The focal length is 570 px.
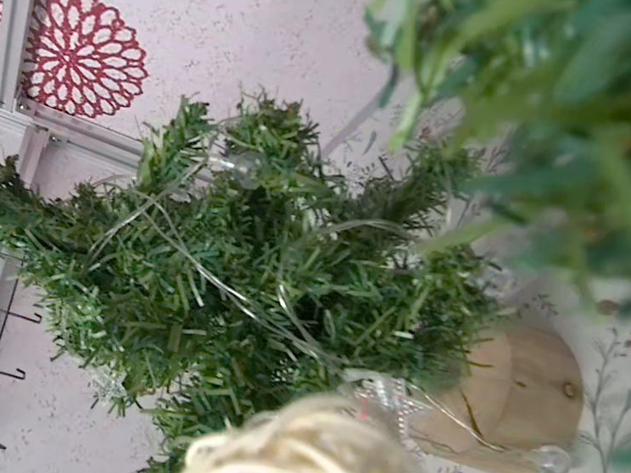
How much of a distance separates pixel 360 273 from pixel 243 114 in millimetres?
92

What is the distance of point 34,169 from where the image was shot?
71.6 cm

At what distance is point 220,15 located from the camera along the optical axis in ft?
2.127

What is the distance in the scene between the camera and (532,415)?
368 mm

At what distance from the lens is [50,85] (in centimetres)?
72.0

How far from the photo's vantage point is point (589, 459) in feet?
1.212

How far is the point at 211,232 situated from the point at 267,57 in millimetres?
479

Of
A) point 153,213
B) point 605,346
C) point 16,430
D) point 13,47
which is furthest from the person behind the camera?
point 13,47

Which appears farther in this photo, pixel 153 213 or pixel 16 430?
pixel 16 430

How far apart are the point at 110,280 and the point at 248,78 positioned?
486 mm

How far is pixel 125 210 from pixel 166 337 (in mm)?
70

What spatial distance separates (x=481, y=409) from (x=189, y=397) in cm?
19.2

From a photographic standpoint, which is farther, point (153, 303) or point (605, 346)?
point (605, 346)

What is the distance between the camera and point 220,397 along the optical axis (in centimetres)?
24.4

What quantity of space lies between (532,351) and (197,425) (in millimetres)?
220

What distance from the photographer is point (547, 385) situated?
376 millimetres

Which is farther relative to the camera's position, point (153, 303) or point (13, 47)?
point (13, 47)

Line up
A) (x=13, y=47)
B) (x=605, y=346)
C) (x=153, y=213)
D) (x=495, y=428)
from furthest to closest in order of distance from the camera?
(x=13, y=47)
(x=605, y=346)
(x=495, y=428)
(x=153, y=213)

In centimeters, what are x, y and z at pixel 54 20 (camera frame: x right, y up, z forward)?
(-31.1, 24.6, 63.8)

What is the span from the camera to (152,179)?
0.283m

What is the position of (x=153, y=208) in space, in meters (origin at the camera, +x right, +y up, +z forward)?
(-0.083, 0.014, 0.280)

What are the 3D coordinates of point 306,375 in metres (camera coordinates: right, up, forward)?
(-0.006, -0.055, 0.248)

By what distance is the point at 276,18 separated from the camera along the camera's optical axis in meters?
0.655
